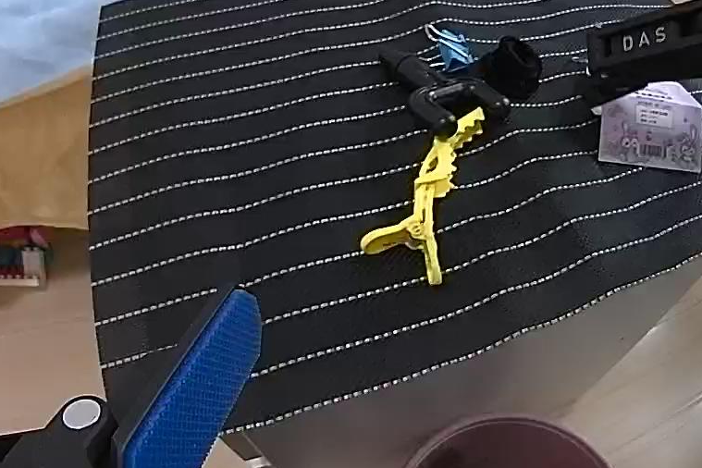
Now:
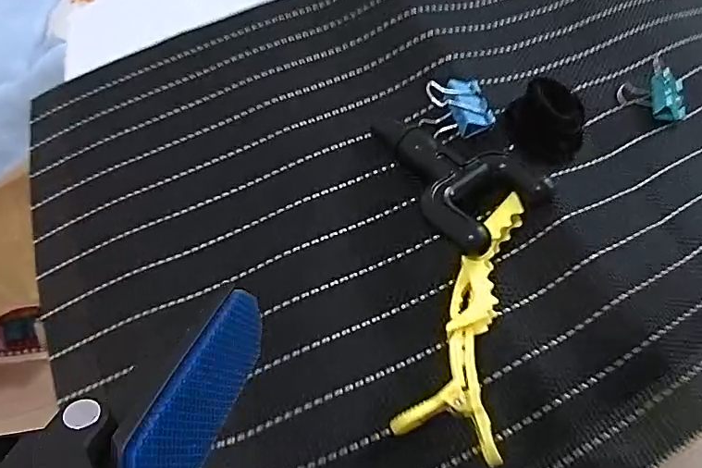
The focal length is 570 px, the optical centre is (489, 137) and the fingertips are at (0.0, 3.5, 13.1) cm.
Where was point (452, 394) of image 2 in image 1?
[412, 223]
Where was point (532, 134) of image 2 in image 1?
[499, 73]
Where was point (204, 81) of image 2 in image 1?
[249, 12]
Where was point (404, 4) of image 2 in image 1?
out of view
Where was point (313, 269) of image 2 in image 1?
[320, 140]
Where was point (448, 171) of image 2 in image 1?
[432, 83]
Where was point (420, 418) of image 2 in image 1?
[385, 239]
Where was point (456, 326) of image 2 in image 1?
[421, 181]
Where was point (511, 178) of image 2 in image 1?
[478, 97]
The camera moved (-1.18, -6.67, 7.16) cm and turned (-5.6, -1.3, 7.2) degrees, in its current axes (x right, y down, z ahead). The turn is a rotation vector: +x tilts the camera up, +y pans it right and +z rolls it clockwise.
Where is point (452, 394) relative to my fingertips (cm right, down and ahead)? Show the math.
In image 1: (412, 223)
Lens distortion: too large to triangulate
Estimated depth: about 17.2 cm
Right of the camera: about -1.2 cm
Down from the camera: about 8.4 cm
Offset = (right, down, depth) - fingertips = (-1.2, 8.4, 17.2) - (0.0, 3.5, 13.1) = (-1.2, 4.9, 4.1) cm
Between the fingers? no
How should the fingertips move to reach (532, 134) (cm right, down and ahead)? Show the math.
In image 1: (499, 73)
Lens distortion: small
With the camera's turn undone = (499, 73) rotated by (5.6, 1.3, -7.2) degrees = (500, 14)
Parallax in y = 14 - 134 = -120 px
Pixels from centre = 14 - 137 = -123 px
Depth = (focal length * move down - pixels from centre * move ahead) / parallax = (570 * (-6.67) - (-123) * 7.16) / (-120) = (-3801.9 - (-880.68)) / (-120) = -2921.22 / (-120) = 24.3 cm
Right of the camera = (x - centre x) * depth / focal length = (532 - 489) * 24.3 / 570 = 1.8 cm
Down from the camera = (y - centre y) * depth / focal length = (134 - 137) * 24.3 / 570 = -0.1 cm
Offset = (right, down, depth) - fingertips = (1.8, -0.1, 24.3) - (0.0, 3.5, 13.1) = (1.8, -3.6, 11.2) cm
Between the fingers? no
